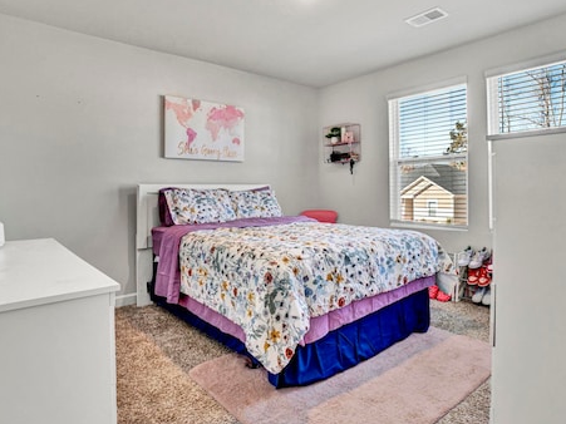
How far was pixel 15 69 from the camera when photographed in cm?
298

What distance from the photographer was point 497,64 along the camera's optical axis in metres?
3.23

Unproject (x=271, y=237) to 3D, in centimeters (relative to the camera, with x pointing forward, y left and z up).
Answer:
(261, 7, -18)

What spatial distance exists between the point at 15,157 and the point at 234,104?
2.12 metres

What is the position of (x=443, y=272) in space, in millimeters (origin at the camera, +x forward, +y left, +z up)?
(2834, -1244, -465)

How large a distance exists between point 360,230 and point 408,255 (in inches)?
18.8

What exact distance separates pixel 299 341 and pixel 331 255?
1.74 feet

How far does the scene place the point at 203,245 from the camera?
2.58 metres

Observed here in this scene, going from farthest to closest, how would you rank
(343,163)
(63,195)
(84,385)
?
(343,163), (63,195), (84,385)

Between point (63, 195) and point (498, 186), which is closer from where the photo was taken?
point (498, 186)

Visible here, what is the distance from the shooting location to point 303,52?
370 cm

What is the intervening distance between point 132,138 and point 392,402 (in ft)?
10.1

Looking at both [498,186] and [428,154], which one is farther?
[428,154]

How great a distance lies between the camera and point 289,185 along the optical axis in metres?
4.80

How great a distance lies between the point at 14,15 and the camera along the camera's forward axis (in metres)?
2.93

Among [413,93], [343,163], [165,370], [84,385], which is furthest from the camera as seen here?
[343,163]

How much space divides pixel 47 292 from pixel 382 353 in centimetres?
200

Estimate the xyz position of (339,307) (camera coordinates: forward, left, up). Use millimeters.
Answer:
(2144, -329, -546)

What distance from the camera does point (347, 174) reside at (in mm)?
4739

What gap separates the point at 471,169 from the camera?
3.50 meters

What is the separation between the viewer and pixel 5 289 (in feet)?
3.73

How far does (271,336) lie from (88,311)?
38.7 inches

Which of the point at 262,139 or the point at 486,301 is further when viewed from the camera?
the point at 262,139
